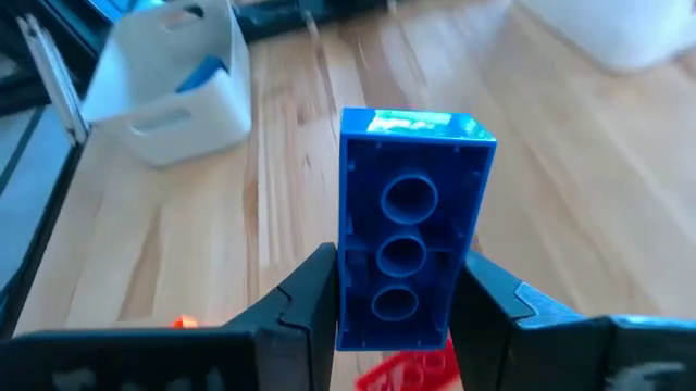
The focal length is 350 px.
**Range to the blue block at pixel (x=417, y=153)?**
Approximately 0.076 m.

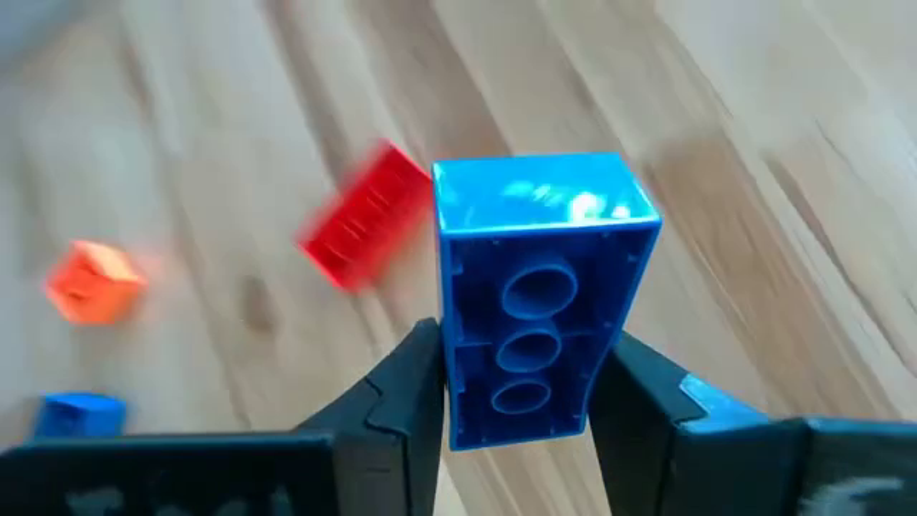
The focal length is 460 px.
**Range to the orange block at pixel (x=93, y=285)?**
Approximately 0.242 m.

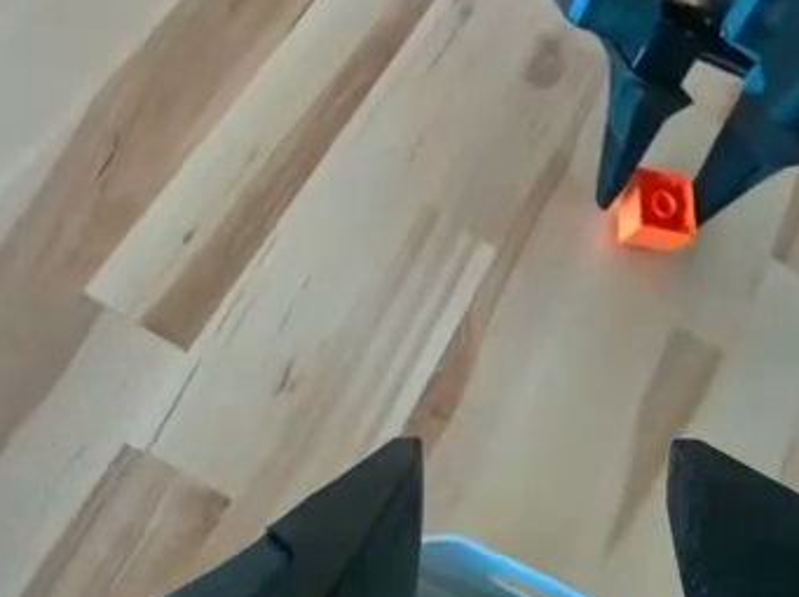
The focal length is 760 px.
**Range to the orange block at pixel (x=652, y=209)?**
Approximately 0.363 m.

